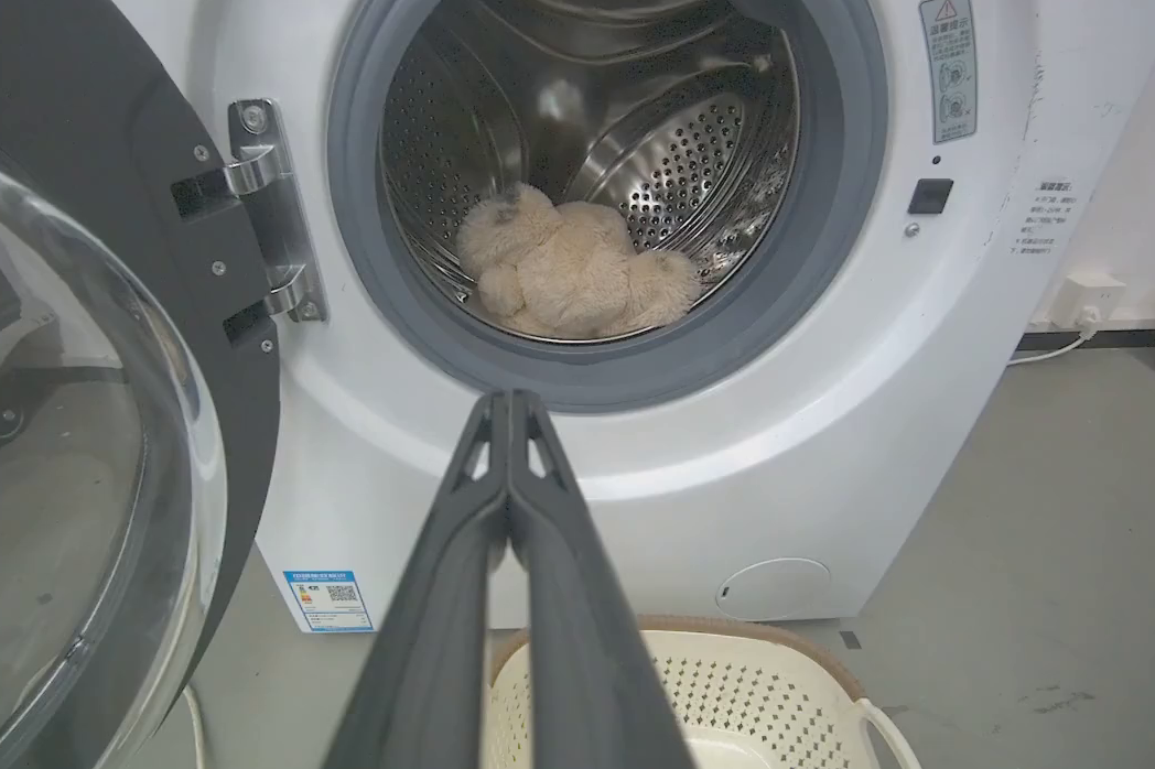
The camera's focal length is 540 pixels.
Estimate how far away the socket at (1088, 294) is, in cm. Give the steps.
Real span: about 11.0 cm
Endpoints: (1072, 328), (1100, 272)
Apparent span = sqrt((1100 - 1072)^2 + (328 - 272)^2) = 63 px
Distance from the camera = focal length * real span / apparent span = 540 * 11.0 / 63 = 94.3 cm
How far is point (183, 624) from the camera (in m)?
0.226
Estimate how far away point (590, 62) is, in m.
0.402
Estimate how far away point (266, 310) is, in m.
0.331
